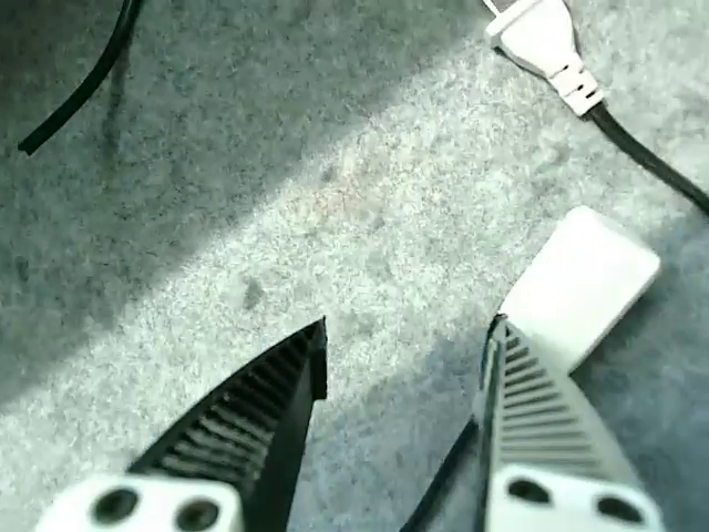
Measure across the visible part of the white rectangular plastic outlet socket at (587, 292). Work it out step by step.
Real size ≈ 2.7 cm
Edges: (541, 251), (618, 319)
Size in pixels = √((618 − 541)² + (319 − 251)²) = 103 px
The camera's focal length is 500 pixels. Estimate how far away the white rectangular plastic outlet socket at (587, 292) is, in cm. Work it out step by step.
Depth = focal length × real size / size in pixels = 500 × 2.7 / 103 = 13.1 cm
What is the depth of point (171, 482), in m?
0.08
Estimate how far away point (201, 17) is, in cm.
18.5
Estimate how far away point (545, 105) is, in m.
0.16
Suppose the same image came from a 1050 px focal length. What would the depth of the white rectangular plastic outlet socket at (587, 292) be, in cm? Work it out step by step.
Depth = focal length × real size / size in pixels = 1050 × 2.7 / 103 = 27.5 cm
